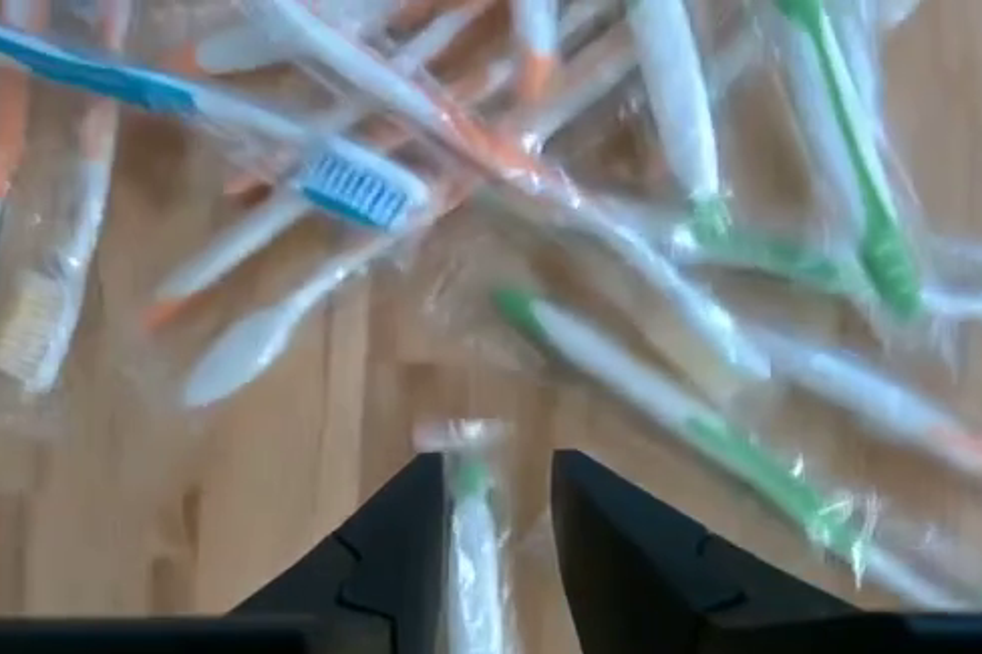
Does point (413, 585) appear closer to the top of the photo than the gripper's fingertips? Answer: No.
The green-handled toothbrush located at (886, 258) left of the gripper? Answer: no
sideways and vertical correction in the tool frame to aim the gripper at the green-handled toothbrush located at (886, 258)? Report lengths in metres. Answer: The in-plane displacement from the gripper axis to the green-handled toothbrush located at (886, 258) amounts to 0.101 m to the right and 0.023 m up.
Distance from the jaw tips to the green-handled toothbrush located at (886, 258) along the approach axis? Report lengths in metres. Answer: The gripper's remaining advance to be level with the green-handled toothbrush located at (886, 258) is 0.066 m.
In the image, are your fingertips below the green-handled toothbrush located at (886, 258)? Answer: Yes.
